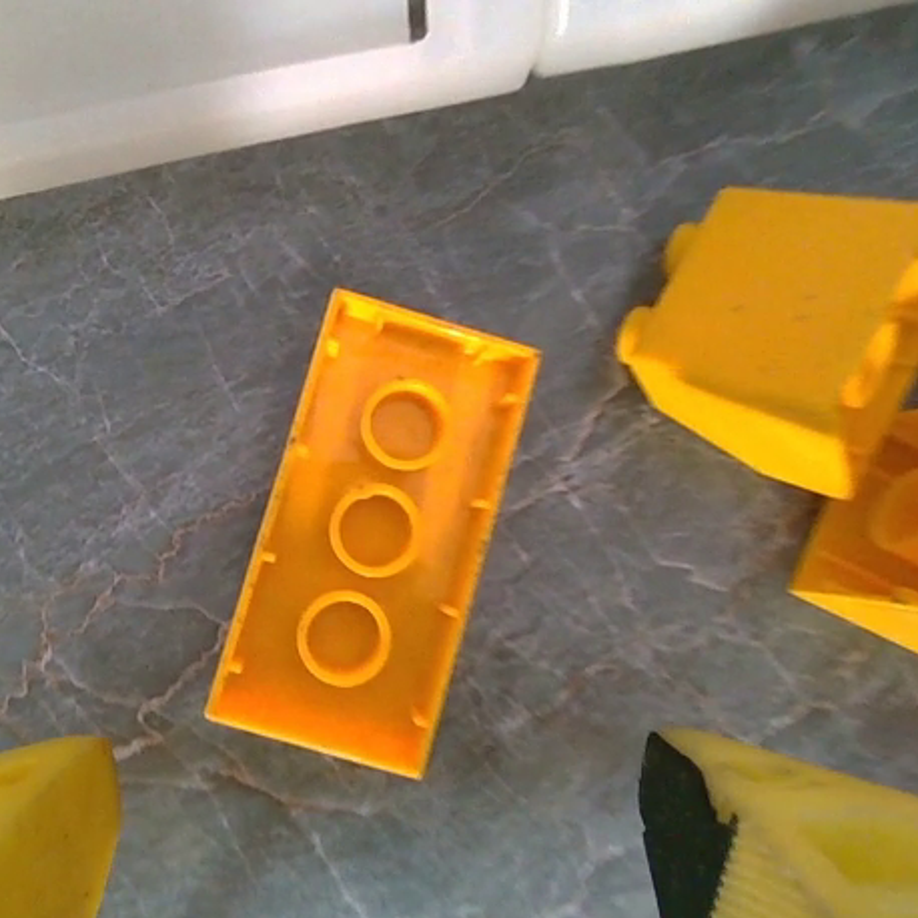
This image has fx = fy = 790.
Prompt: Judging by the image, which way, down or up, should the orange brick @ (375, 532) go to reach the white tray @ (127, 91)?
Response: up

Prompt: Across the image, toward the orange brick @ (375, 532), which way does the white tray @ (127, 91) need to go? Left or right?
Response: right

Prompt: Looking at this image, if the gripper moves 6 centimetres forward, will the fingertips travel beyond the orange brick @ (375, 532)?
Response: yes

